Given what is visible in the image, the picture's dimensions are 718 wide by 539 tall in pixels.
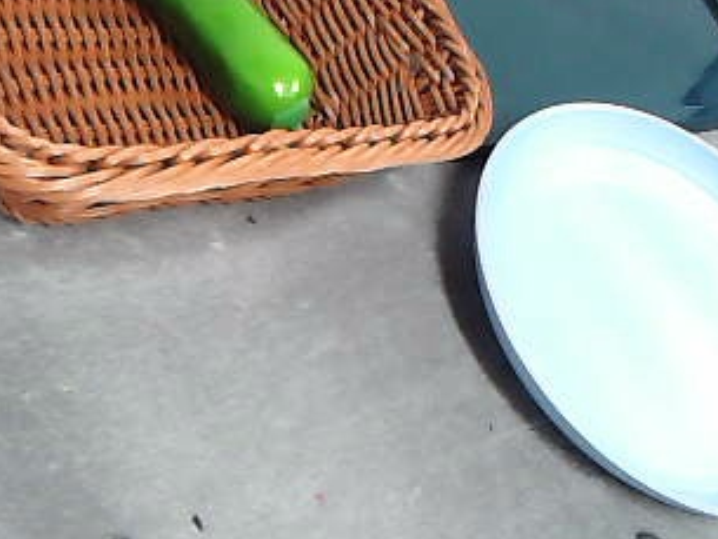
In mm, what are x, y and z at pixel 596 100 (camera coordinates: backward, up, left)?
(-521, 81, -115)

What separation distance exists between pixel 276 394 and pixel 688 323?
8.03 inches

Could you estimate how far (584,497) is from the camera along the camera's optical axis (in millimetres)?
389

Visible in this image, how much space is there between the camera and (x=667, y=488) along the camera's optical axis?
0.39 m

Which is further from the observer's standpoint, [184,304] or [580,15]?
[580,15]

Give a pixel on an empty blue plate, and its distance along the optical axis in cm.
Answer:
(672, 314), 46.4 cm

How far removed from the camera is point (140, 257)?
363 millimetres

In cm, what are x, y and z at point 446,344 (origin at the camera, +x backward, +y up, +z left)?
(-40.1, -2.8, -3.3)

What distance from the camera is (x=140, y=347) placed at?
34.5cm

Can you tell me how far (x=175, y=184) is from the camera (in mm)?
309

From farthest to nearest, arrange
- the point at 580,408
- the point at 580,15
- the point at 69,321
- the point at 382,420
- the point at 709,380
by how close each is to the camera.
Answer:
the point at 580,15, the point at 709,380, the point at 580,408, the point at 382,420, the point at 69,321

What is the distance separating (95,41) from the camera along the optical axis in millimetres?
392

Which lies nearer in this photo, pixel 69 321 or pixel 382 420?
pixel 69 321

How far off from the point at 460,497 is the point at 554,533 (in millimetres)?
39

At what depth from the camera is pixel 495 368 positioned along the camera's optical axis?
15.93 inches

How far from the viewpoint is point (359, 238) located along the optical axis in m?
0.41

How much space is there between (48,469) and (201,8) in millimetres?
169

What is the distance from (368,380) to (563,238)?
13.0 cm
